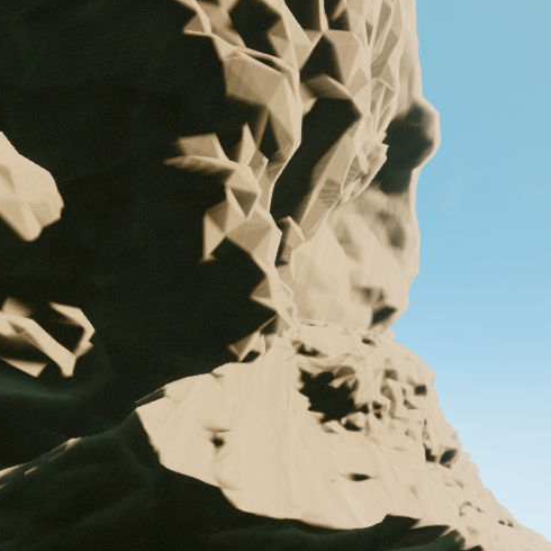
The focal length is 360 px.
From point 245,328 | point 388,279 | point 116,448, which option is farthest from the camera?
point 388,279

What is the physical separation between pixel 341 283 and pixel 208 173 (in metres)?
14.2

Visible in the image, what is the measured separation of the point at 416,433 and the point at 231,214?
1036 centimetres

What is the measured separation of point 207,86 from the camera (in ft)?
38.2

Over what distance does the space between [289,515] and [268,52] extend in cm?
1405

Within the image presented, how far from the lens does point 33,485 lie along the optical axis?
8015mm

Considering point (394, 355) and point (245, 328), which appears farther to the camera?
point (394, 355)

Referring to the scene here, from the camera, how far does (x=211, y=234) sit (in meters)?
11.6

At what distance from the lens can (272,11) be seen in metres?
13.1

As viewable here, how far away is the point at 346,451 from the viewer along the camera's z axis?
34.2 feet

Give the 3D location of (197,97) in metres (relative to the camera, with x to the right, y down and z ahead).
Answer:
(-2.45, -5.54, 11.74)

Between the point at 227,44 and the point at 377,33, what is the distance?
10.4 m

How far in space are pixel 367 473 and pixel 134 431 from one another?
248 inches

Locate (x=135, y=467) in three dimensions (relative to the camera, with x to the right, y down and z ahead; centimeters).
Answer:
(-345, 475, 854)

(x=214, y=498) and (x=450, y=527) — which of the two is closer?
(x=214, y=498)

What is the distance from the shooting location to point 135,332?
1226cm

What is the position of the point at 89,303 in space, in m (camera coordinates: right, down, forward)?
(-5.42, 0.84, 10.45)

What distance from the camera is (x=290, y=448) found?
9574 mm

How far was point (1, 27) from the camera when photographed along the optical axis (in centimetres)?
1150

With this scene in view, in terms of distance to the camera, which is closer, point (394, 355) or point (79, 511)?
point (79, 511)

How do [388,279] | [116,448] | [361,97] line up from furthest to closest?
[388,279]
[361,97]
[116,448]

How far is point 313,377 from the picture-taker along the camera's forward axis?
1422cm

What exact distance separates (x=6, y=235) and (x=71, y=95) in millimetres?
5041
